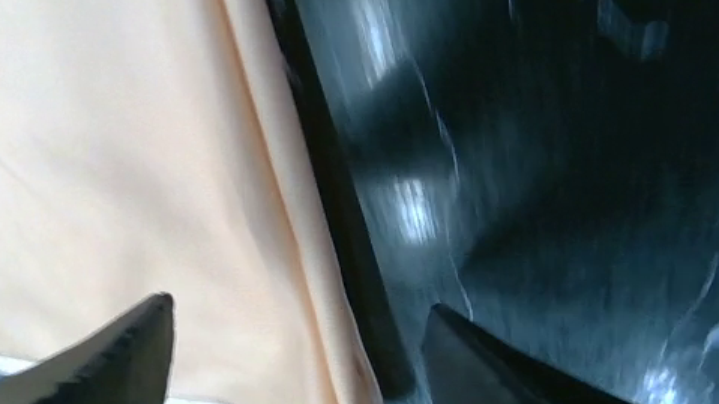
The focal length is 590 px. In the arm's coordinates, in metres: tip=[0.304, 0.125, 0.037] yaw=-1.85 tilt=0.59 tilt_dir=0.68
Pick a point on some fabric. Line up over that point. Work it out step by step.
Fabric: at (50, 84)
Spot straight below the gripper: (331, 268)
Gap right in the picture ≈ -0.099 m
Gap up in the picture ≈ 0.039 m
Picture right, in the arm's axes = (cos(yaw), sin(yaw)) = (cos(-1.85), sin(-1.85)) = (-0.276, -0.961)
Picture up, in the arm's axes = (-sin(yaw), cos(yaw)) = (0.961, -0.276)
Move = gap right × picture right + gap up × picture up = -0.099 × (-0.276, -0.961) + 0.039 × (0.961, -0.276) = (0.065, 0.084) m
Goal = tip + move = (0.304, 0.125) + (0.065, 0.084) = (0.369, 0.209) m
Length of the move = √(0.065² + 0.084²) = 0.106 m
Lined up already (within 0.02 m)? 0.106 ≥ 0.02, so no
